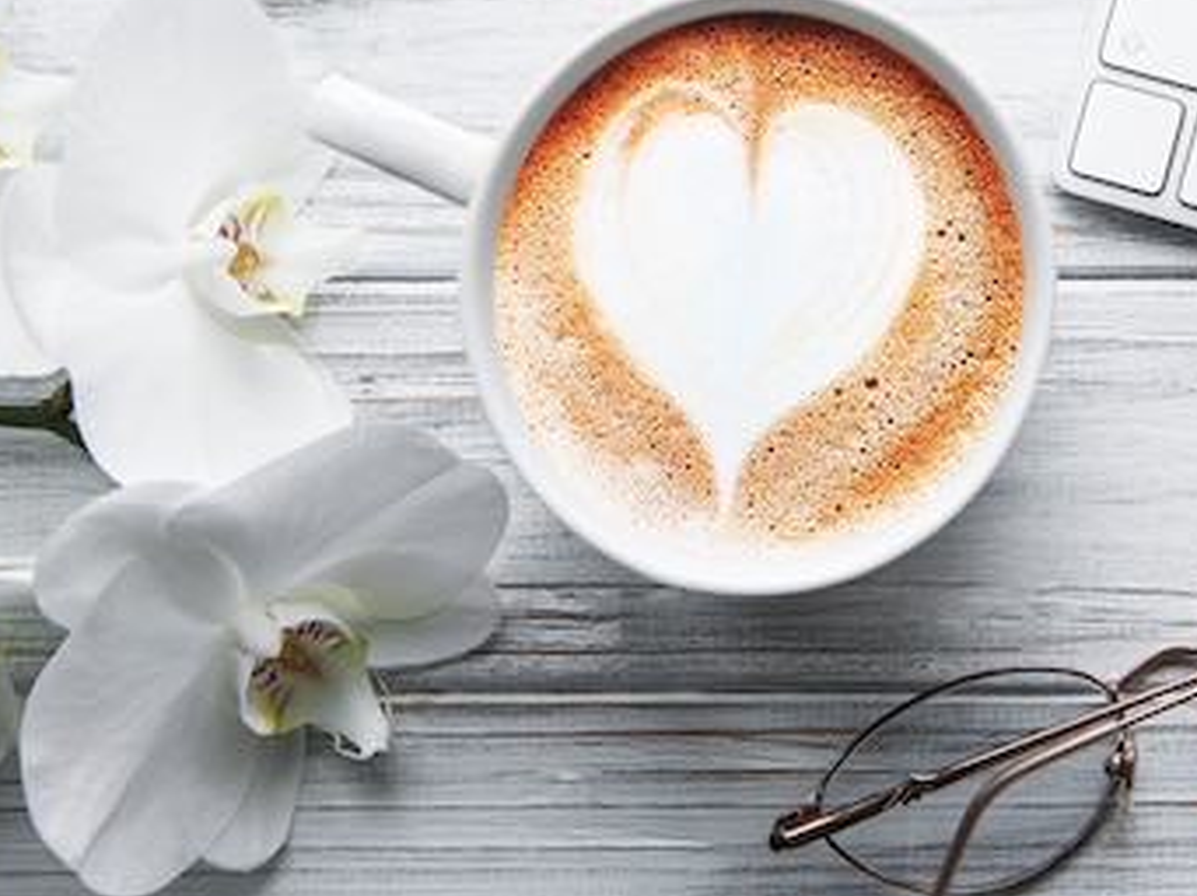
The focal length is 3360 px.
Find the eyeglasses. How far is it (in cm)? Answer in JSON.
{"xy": [1100, 715], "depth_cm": 54.5}
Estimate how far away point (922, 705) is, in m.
0.561
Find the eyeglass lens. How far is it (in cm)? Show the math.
Location: (960, 736)
Endpoints: (831, 841), (1111, 698)
Apparent size = sqrt((1111 - 831)^2 + (841 - 698)^2) = 314 px
Real size ≈ 5.2 cm
Distance from the camera = focal length * real size / apparent size = 3360 * 5.2 / 314 = 55.6 cm
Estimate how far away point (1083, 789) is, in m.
0.558
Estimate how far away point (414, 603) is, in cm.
53.4
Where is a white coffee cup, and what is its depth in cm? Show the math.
Location: (694, 313)
Endpoints: (316, 89), (1016, 425)
Apparent size = sqrt((1016 - 316)^2 + (425 - 89)^2) = 776 px
Real size ≈ 11.9 cm
Distance from the camera = focal length * real size / apparent size = 3360 * 11.9 / 776 = 51.5 cm
